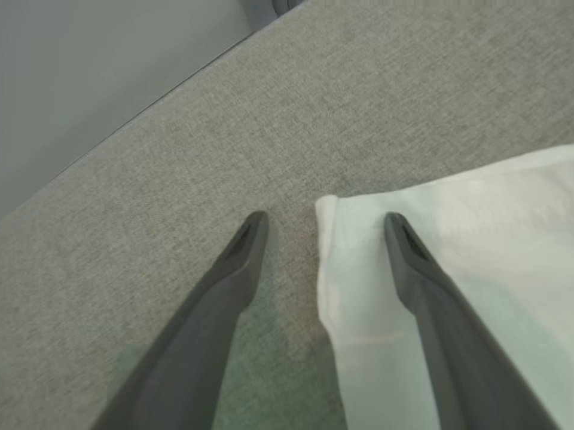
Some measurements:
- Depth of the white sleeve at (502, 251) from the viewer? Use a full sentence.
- The photo places the white sleeve at (502, 251) at a depth of 3.4 inches.
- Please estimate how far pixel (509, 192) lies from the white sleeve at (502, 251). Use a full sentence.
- The vector from pixel (509, 192) to the white sleeve at (502, 251) has a length of 0.8 inches.
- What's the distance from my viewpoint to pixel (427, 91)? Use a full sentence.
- The distance from the camera to pixel (427, 91) is 4.2 inches.
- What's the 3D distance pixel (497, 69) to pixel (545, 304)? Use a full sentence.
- Pixel (497, 69) and pixel (545, 304) sit about 3.4 inches from each other.
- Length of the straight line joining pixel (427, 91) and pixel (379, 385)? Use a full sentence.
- Measured point to point, pixel (427, 91) and pixel (379, 385) are 4.1 inches apart.
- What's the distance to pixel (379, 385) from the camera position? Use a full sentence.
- Seen from the camera, pixel (379, 385) lies at a depth of 3.4 inches.
